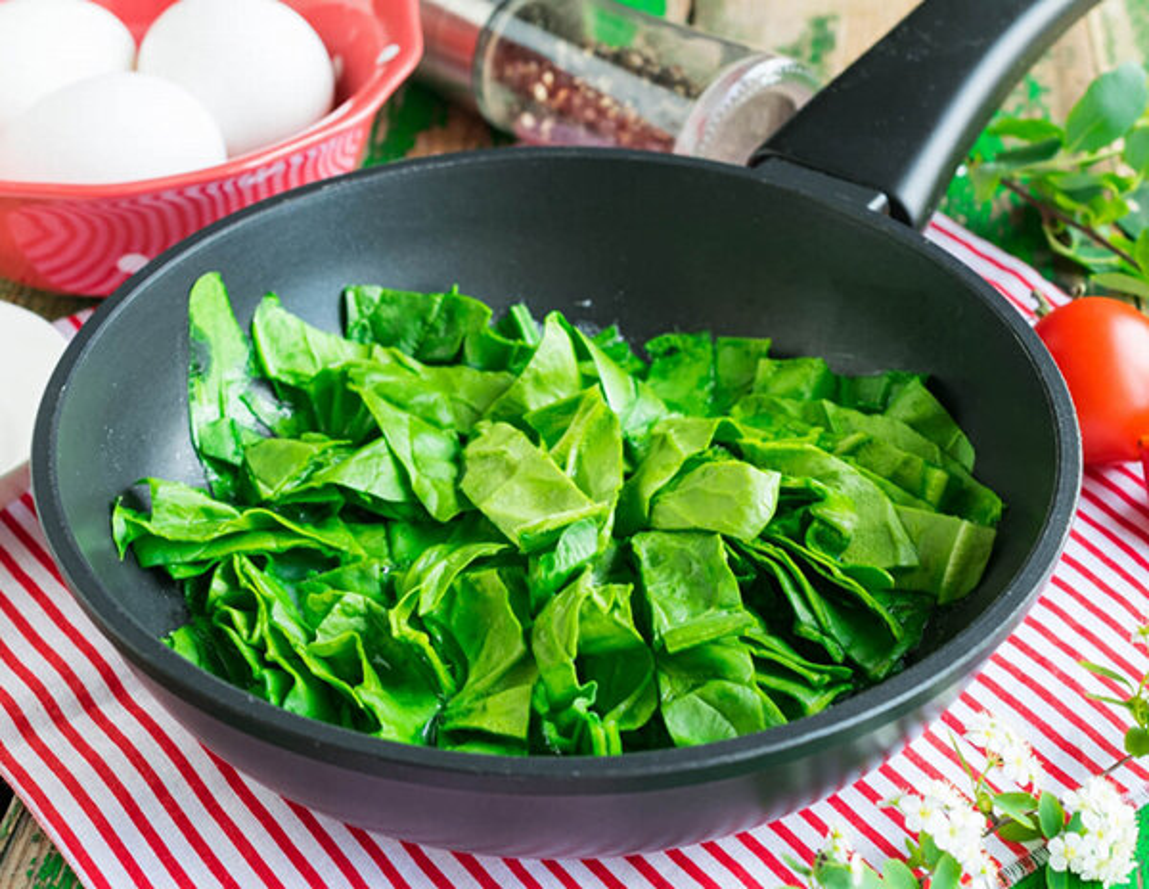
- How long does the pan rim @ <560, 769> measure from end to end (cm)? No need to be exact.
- 20 cm
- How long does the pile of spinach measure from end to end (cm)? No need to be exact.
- 21 cm
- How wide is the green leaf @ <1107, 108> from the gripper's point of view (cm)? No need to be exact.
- 2 cm
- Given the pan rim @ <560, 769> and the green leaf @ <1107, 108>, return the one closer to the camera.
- the pan rim
